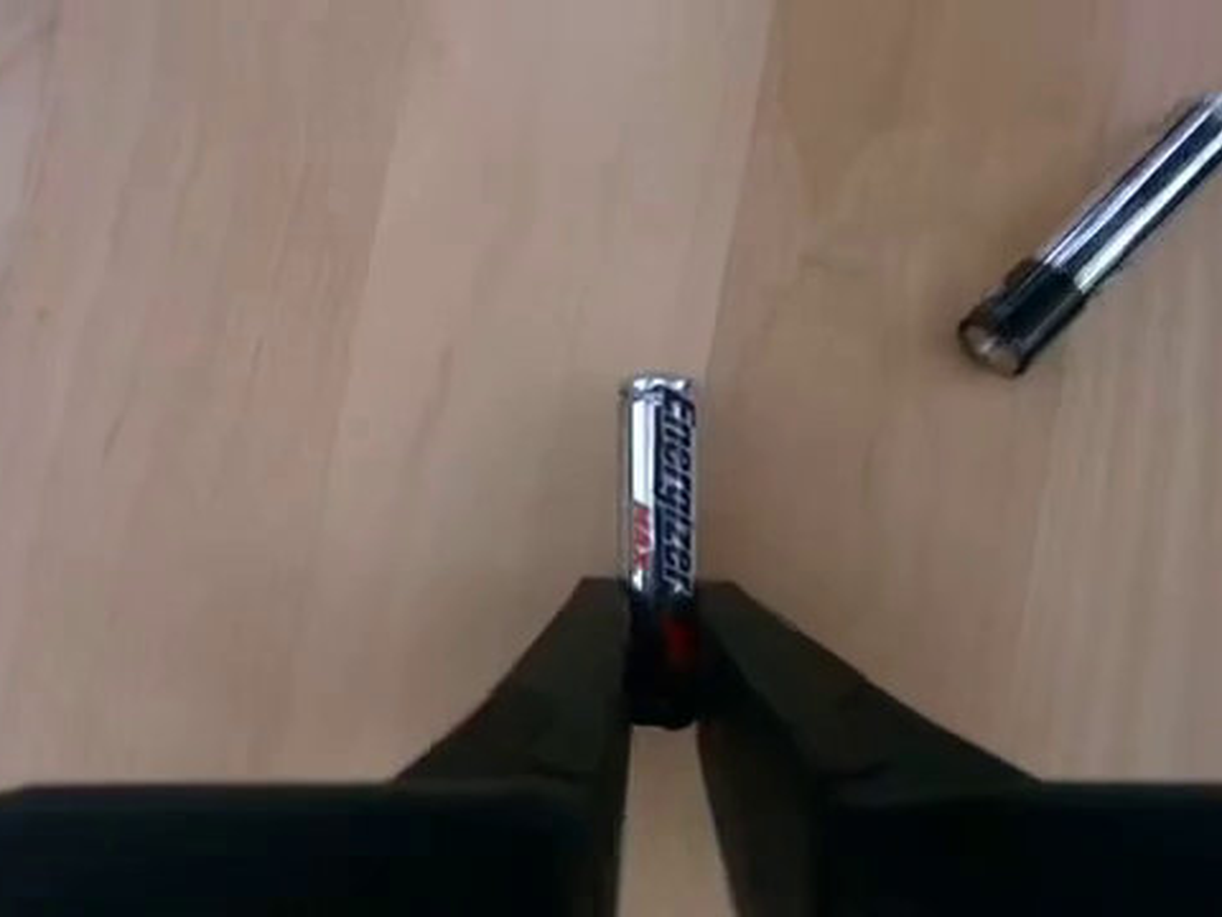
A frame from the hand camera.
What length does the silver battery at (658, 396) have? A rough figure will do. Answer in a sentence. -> I'd say 2cm.
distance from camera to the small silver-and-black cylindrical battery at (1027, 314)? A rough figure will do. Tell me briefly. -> 8cm or so.
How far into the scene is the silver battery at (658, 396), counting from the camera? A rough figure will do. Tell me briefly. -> Depth: 8cm.
